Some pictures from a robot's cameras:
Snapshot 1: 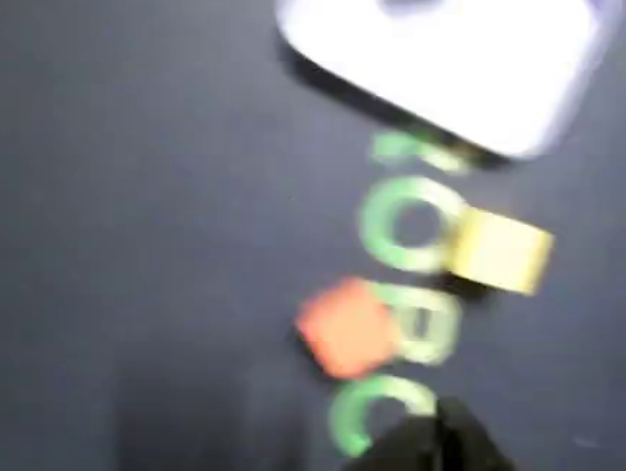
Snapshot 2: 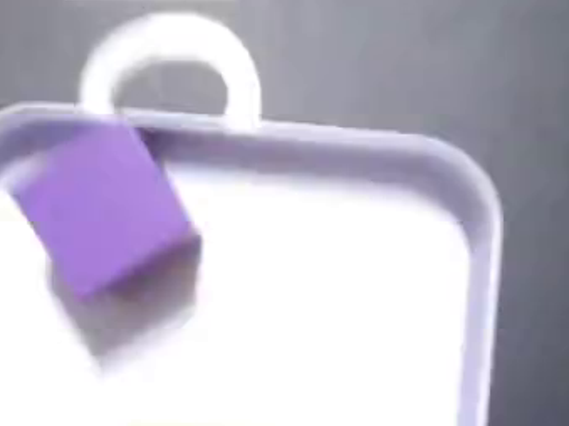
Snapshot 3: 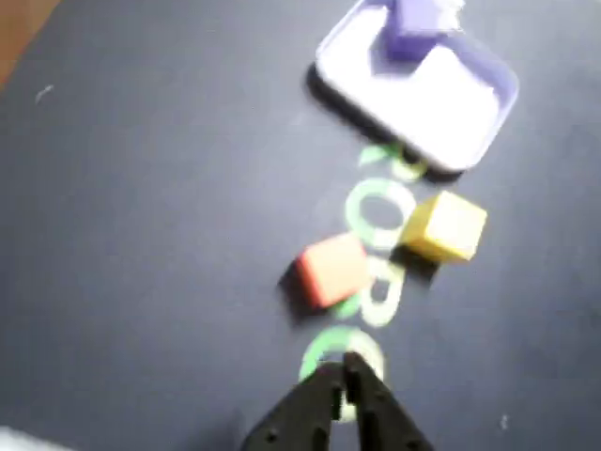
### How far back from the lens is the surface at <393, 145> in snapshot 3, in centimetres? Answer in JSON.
{"estimate_cm": 19.9}

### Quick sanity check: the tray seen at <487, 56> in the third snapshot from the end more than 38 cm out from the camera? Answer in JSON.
{"estimate": false}

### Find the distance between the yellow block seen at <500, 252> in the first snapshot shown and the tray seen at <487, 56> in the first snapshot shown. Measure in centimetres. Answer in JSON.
{"estimate_cm": 8.0}

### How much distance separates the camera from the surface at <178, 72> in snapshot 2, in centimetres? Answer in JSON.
{"estimate_cm": 15.0}

